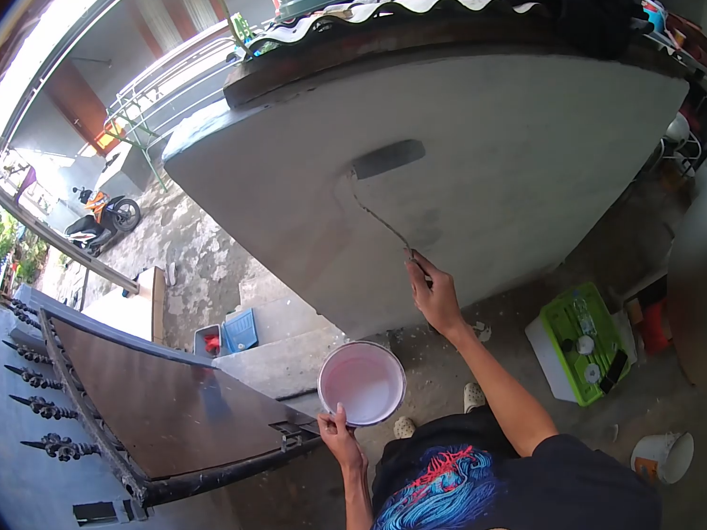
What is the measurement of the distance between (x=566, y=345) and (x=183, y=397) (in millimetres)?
2566

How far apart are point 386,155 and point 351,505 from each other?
1.941 feet

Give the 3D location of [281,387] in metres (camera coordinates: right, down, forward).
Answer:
(-0.406, 0.661, 1.466)

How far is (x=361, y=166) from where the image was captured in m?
0.435

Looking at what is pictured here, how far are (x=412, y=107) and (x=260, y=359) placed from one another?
1.540m

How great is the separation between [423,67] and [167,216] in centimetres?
396.8

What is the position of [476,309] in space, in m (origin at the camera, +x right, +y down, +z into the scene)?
(0.678, 0.246, 1.500)

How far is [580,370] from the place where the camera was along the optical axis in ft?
3.148

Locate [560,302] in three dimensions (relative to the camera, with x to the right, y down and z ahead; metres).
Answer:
(0.939, 0.166, 1.079)

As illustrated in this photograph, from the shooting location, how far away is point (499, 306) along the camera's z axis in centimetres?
145.5

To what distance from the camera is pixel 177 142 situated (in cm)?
33.5

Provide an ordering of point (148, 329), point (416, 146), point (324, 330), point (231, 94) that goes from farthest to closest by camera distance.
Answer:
point (148, 329)
point (324, 330)
point (416, 146)
point (231, 94)

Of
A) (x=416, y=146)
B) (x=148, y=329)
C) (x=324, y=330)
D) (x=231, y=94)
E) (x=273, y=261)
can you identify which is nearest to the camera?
(x=231, y=94)

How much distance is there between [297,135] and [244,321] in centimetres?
175.2

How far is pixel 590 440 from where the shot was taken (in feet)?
3.385

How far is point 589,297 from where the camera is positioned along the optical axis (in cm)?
104.4

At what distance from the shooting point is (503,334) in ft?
4.621

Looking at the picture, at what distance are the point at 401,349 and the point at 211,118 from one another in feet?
4.629

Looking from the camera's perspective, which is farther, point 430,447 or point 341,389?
point 341,389

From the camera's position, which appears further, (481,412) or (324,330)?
(324,330)

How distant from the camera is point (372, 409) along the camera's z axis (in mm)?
621

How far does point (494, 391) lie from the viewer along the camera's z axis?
0.380 metres

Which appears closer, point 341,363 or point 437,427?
point 437,427
